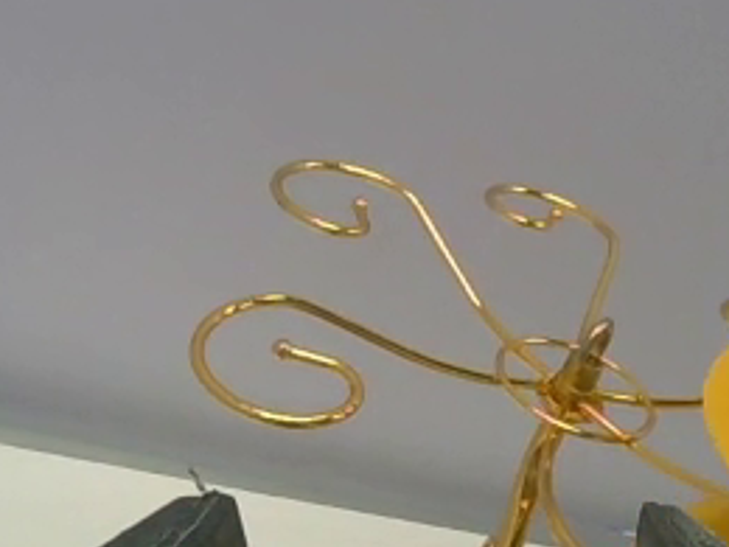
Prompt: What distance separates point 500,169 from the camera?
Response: I'd say 69.3 centimeters.

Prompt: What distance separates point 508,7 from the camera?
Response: I'd say 64.2 centimeters.

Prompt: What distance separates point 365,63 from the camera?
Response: I'd say 65.6 centimeters.

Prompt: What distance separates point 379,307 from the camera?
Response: I'd say 74.1 centimeters.

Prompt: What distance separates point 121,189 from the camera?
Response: I'd say 69.2 centimeters.

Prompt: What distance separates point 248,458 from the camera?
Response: I'd say 79.9 centimeters.

